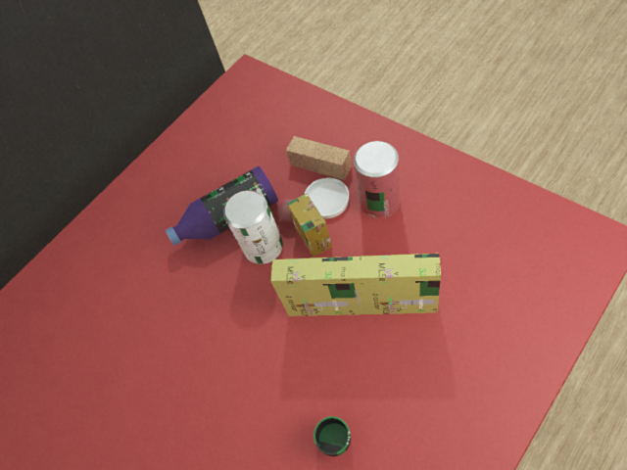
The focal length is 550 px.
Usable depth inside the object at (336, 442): 25 mm
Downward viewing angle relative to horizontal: 59 deg
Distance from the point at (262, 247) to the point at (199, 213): 122 mm
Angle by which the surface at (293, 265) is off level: 0 deg
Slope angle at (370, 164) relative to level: 0 deg
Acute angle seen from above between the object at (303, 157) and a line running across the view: 25 deg
